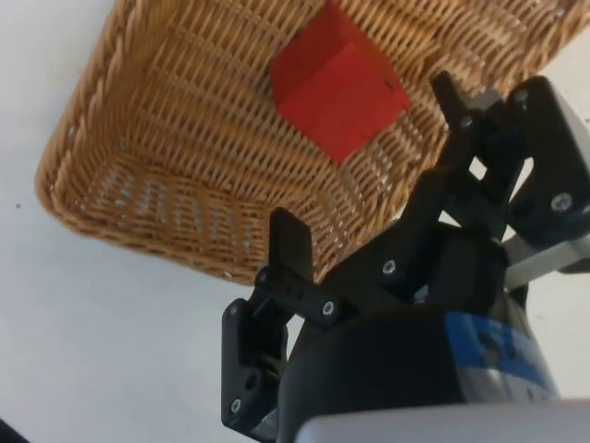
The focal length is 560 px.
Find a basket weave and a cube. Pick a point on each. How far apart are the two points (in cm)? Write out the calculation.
Basket weave: at (156, 156), depth ≈ 35.1 cm
Cube: at (337, 84), depth ≈ 26.5 cm
Offset across the image ≈ 10.9 cm
Depth offset = 35.1 - 26.5 = 8.6 cm
Straight-line distance = sqrt(offset across the image^2 + depth offset^2) = sqrt(10.9^2 + 8.6^2) = 13.9 cm
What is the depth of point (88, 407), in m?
0.564
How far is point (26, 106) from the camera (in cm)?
34.0
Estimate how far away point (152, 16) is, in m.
0.262
